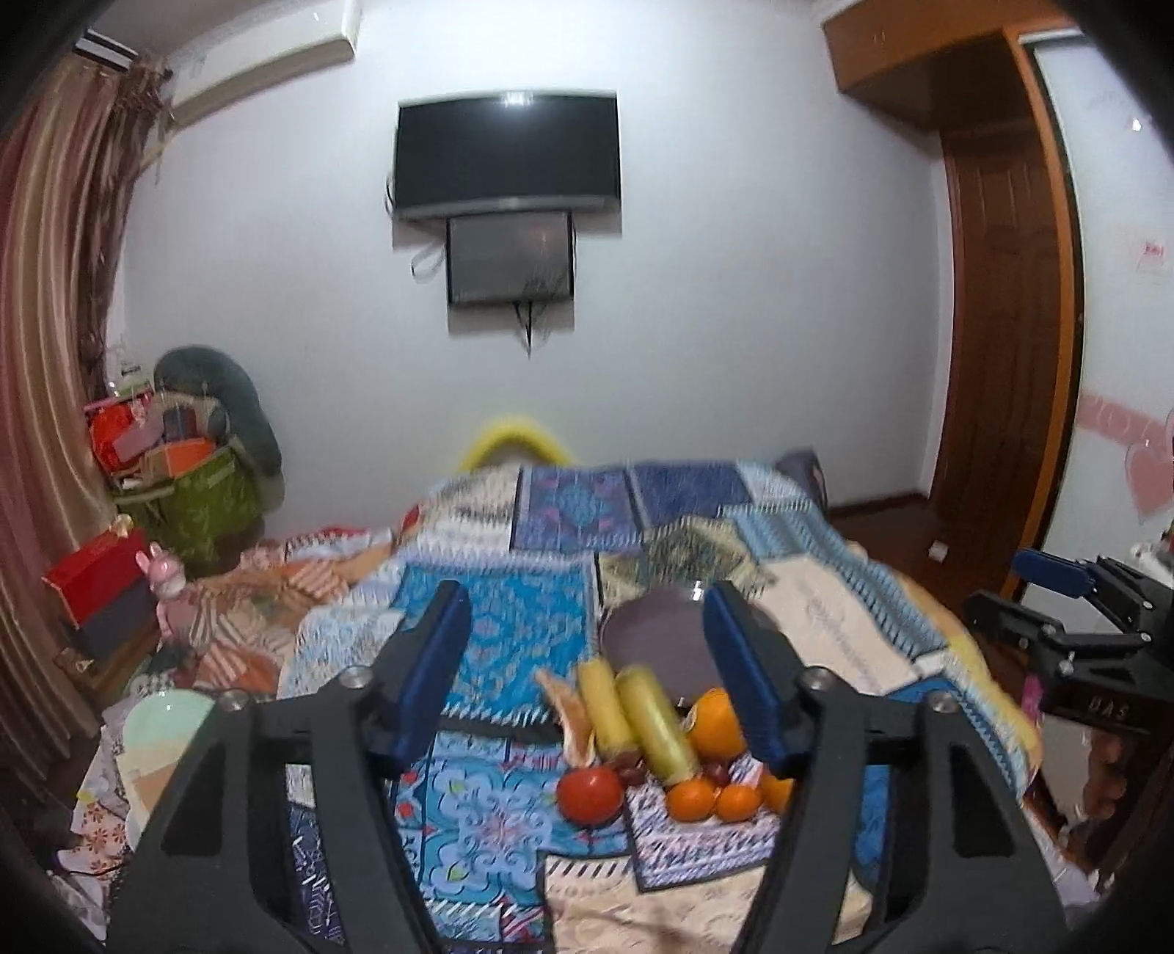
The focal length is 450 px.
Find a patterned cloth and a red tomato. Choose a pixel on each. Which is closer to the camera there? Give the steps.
Patterned cloth: at (569, 511), depth ≈ 73.9 cm
Red tomato: at (588, 796), depth ≈ 25.4 cm
Depths: 25.4 < 73.9
Closer to the camera: red tomato
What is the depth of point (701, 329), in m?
1.503
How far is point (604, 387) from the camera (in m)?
1.520
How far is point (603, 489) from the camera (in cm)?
80.6
